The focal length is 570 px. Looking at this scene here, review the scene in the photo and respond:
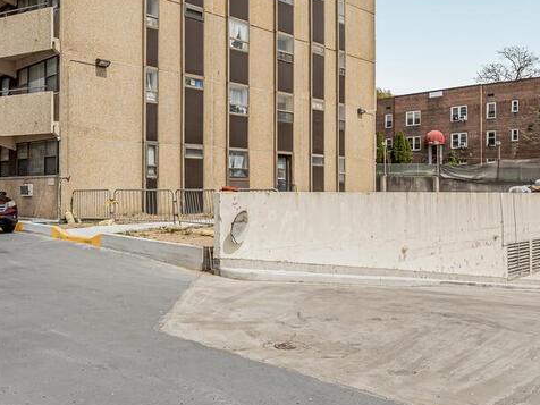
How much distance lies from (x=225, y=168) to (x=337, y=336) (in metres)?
18.4

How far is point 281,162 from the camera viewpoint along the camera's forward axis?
28657 mm

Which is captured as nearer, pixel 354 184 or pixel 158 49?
pixel 158 49

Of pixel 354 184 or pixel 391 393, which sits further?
pixel 354 184

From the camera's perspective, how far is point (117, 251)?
44.9 ft

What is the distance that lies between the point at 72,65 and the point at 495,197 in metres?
15.1

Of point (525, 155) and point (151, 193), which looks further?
point (525, 155)

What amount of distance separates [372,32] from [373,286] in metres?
25.8

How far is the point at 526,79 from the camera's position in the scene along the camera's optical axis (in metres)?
56.7

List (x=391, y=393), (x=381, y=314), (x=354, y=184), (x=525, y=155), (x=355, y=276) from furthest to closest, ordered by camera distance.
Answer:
1. (x=525, y=155)
2. (x=354, y=184)
3. (x=355, y=276)
4. (x=381, y=314)
5. (x=391, y=393)

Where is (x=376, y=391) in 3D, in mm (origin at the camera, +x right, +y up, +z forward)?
(886, -1620, 5343)

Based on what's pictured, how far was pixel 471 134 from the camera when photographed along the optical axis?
59992mm

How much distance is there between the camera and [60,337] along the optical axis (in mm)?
6383

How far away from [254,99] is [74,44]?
31.9ft

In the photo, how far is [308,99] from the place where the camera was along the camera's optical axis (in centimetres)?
2986

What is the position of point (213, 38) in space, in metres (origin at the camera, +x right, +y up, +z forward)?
(-2.50, 7.29, 24.27)

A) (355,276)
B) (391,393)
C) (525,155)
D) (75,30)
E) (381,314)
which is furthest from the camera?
(525,155)

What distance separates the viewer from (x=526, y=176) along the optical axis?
1233 inches

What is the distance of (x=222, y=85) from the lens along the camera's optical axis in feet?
81.3

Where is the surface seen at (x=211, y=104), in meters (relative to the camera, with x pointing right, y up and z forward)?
(-2.59, 4.28, 24.31)

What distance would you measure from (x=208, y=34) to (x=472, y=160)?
4196 centimetres

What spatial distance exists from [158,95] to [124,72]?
1.81m

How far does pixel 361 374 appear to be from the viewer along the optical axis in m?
5.78
